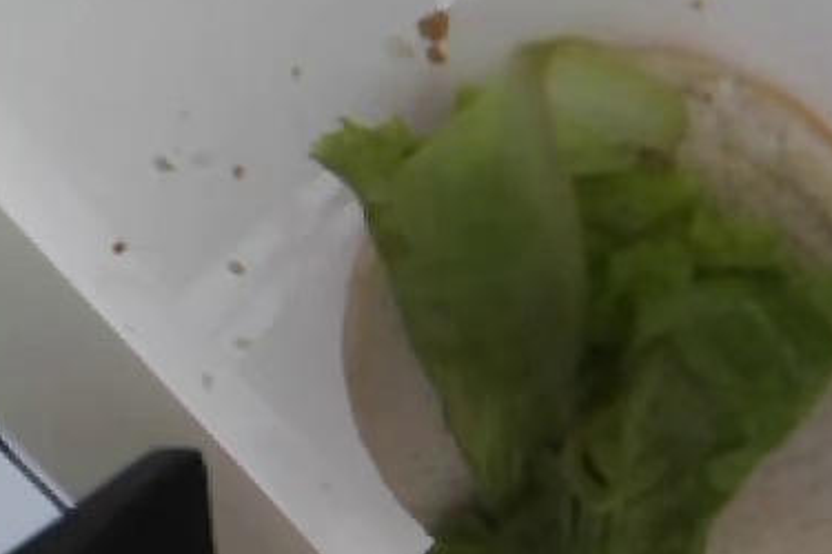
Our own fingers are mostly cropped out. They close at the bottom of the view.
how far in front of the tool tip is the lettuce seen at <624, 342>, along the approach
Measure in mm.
17 mm

